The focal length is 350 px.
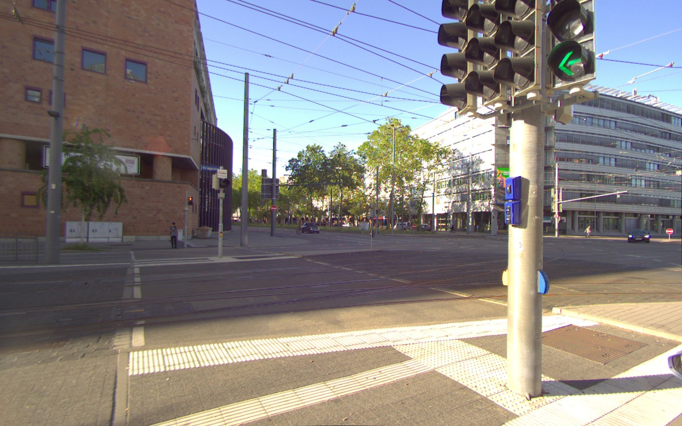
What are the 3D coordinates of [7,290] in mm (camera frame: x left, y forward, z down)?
(6782, 7063, 1453)

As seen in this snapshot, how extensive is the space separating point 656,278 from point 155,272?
13968 mm

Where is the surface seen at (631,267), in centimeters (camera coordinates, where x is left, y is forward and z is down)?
(-1015, 1235, 175)

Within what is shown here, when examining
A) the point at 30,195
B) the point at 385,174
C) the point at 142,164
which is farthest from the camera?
the point at 385,174

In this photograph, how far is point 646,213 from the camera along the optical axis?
7052 cm

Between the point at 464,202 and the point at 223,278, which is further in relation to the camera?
the point at 464,202

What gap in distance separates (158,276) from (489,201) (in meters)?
58.5

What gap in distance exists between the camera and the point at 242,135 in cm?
2432

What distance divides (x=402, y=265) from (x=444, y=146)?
1978 inches

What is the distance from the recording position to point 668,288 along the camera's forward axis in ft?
26.7

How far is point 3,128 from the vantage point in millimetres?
22084

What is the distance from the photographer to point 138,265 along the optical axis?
10.7 meters

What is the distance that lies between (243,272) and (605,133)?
75.8 m

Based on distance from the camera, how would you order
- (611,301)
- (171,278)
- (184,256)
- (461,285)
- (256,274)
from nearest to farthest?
(611,301)
(461,285)
(171,278)
(256,274)
(184,256)

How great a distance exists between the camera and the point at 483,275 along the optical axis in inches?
388

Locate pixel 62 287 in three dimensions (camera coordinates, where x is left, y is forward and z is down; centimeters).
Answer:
(596, 741, 146)

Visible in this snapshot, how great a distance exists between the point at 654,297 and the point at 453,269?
4918 mm

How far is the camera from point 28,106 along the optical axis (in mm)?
22744

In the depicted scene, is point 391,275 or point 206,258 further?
point 206,258

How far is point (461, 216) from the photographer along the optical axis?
237 ft

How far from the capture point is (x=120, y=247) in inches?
805

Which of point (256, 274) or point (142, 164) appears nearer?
point (256, 274)

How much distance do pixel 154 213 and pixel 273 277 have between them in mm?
21961
